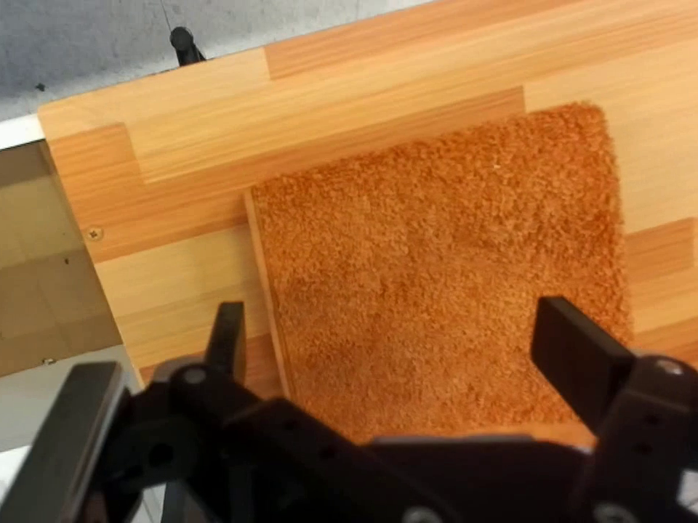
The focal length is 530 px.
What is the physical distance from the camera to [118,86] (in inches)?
9.06

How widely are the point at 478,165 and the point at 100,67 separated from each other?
676mm

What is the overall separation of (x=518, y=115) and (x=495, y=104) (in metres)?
0.012

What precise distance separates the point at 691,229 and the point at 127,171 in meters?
0.292

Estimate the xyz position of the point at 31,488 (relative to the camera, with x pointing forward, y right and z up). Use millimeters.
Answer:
(76, -47, -34)

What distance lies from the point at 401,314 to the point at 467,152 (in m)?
0.084

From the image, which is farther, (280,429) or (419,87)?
(419,87)

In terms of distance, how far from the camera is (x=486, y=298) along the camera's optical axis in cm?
27.4

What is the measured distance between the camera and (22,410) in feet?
1.021

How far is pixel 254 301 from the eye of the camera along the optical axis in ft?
0.884

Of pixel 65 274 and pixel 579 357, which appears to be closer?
pixel 579 357

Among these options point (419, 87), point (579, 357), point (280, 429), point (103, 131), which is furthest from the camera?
point (419, 87)

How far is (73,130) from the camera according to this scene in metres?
0.232

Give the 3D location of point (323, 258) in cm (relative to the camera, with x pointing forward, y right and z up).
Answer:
(25.7, -1.2, 0.1)

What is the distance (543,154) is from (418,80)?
0.067 metres

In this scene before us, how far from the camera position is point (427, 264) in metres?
0.266

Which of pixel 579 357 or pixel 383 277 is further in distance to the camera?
pixel 383 277

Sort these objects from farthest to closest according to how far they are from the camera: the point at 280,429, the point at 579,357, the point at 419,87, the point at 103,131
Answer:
the point at 419,87 → the point at 103,131 → the point at 579,357 → the point at 280,429

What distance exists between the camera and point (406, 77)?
0.254m

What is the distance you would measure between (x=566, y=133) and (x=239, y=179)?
0.153 metres

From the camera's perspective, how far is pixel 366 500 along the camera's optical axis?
0.237 ft

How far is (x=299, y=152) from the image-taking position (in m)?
0.254

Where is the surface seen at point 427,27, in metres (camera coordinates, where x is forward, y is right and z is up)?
(0.250, 0.036, 0.108)
